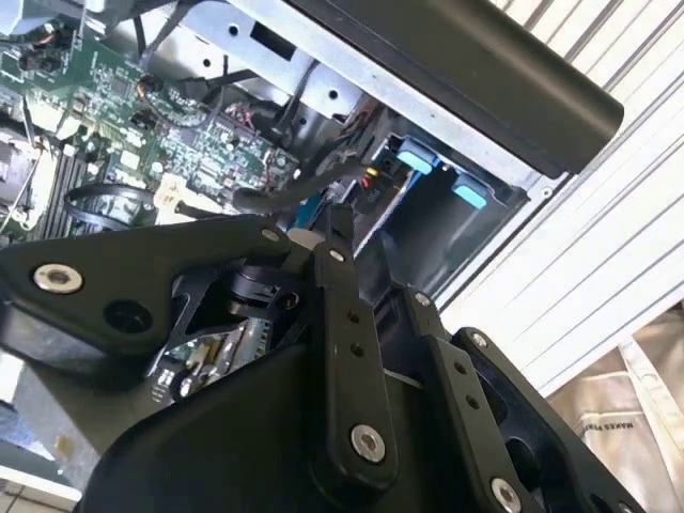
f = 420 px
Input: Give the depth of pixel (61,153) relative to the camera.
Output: 34.0 cm
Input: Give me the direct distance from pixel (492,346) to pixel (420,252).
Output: 16.1 cm
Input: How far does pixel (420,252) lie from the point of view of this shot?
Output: 27.2 cm
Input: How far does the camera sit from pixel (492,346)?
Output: 11.3 cm
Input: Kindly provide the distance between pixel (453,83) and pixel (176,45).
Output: 23.6 cm
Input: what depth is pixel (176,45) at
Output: 30.7 cm
